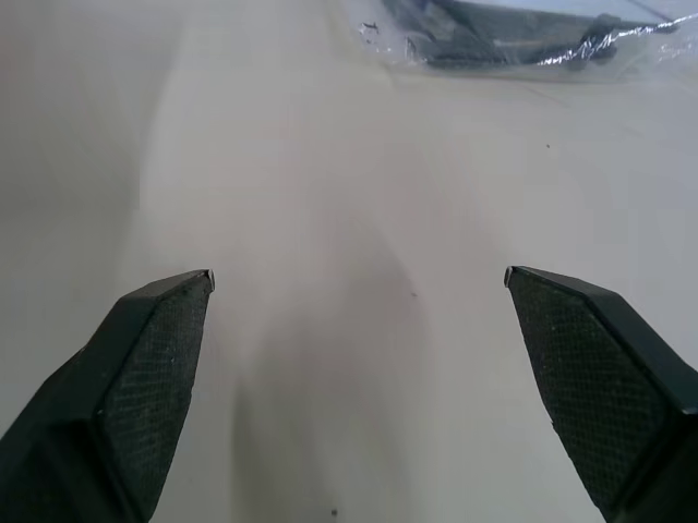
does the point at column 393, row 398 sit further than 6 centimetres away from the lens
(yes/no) Yes.
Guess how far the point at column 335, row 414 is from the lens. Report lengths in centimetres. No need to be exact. ~11 centimetres.
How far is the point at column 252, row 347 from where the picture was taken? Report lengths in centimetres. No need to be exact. ~11 centimetres.
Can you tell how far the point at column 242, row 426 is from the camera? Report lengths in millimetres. ~103 millimetres.
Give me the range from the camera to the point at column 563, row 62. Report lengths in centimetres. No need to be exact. ~26 centimetres.
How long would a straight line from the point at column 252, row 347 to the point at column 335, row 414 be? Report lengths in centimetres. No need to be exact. ~3 centimetres.
